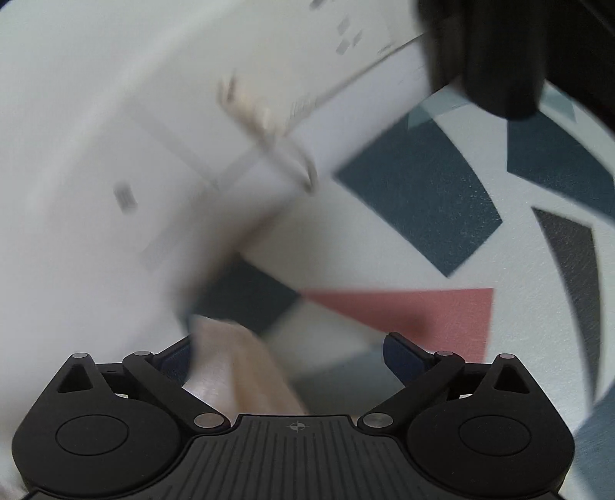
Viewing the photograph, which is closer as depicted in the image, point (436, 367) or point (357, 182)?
point (436, 367)

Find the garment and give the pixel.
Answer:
(238, 369)

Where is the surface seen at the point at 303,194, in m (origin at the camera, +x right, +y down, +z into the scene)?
(0.006, -0.060, 0.240)

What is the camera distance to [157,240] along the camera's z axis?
0.608 feet

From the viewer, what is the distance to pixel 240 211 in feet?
0.706

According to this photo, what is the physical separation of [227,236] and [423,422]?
202 millimetres

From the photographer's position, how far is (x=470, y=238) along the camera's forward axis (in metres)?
0.182

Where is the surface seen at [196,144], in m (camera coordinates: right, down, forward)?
(-0.059, -0.072, 0.154)

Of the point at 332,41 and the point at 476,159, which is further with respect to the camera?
the point at 476,159

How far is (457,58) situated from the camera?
17.3cm

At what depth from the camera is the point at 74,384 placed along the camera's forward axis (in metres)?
0.064

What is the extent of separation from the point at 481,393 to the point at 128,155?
7.27 inches

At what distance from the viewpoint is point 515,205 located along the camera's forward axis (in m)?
0.171

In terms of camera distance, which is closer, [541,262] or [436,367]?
[436,367]

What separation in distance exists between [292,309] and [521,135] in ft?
0.840

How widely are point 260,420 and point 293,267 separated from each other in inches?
6.97

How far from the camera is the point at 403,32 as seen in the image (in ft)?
0.520

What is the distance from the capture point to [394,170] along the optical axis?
221 millimetres
